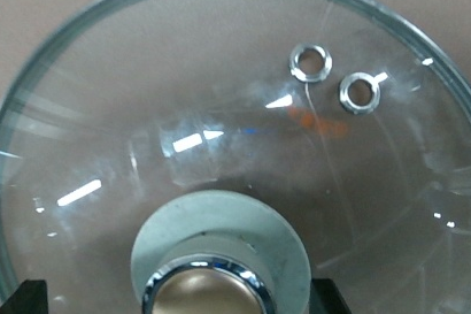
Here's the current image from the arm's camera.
Say whether the arm needs to shift left or right to align with the lid seen at x=264, y=84. Reply in plain English.

With respect to the fingers, the lid seen at x=264, y=84 is located on the right.

In this wrist-cam shot, should you move up or down to point straight at the lid seen at x=264, y=84? Reply in plain English.

Pointing the TCP at the lid seen at x=264, y=84 means moving it in the image up.

